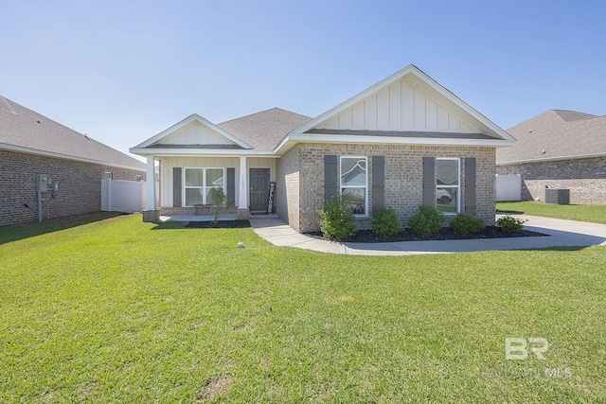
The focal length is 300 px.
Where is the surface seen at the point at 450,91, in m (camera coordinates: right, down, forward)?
(4.51, -3.39, 9.04)

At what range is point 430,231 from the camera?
858 centimetres

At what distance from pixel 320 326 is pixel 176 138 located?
11556 mm

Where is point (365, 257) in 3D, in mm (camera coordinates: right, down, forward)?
(1295, 1167, 6164)

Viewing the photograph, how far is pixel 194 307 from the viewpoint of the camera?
12.3 feet

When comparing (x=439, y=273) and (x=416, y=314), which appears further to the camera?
(x=439, y=273)

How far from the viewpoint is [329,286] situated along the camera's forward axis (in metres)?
4.50

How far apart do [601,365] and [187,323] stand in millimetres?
3955

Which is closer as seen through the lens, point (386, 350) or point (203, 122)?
point (386, 350)

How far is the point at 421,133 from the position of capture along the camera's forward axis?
9359 mm

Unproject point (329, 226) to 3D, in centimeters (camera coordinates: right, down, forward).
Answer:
(70, 66, 791)

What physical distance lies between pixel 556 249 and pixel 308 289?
6.27 meters

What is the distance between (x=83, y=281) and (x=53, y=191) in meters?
11.8

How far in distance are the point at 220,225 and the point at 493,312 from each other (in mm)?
9147

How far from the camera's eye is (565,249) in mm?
6770

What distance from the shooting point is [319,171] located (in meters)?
8.92

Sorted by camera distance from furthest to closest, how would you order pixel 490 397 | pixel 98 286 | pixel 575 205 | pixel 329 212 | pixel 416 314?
pixel 575 205, pixel 329 212, pixel 98 286, pixel 416 314, pixel 490 397

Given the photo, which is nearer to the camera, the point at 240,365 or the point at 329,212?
the point at 240,365

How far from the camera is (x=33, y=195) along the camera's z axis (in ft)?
40.1

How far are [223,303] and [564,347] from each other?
145 inches

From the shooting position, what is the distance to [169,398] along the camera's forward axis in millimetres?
2182

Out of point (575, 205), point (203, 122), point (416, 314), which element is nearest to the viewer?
point (416, 314)

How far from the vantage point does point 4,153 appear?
11.0 metres
